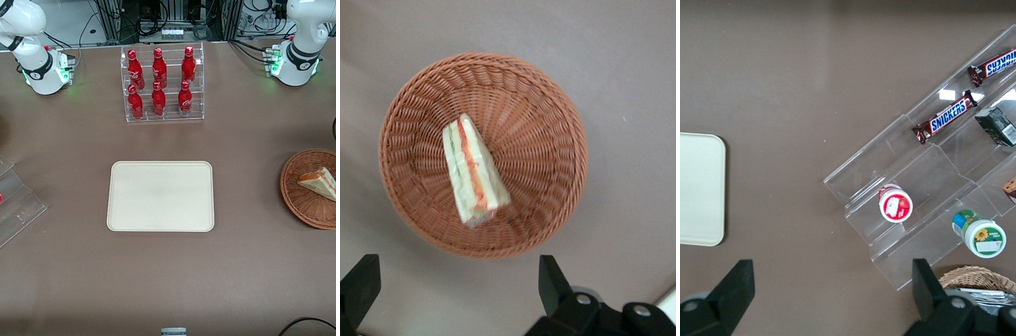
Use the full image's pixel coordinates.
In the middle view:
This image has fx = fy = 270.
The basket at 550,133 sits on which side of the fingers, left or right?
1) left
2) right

2

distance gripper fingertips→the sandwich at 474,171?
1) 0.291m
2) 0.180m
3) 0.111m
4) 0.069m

2

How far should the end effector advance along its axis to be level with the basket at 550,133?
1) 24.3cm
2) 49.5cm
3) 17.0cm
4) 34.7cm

1

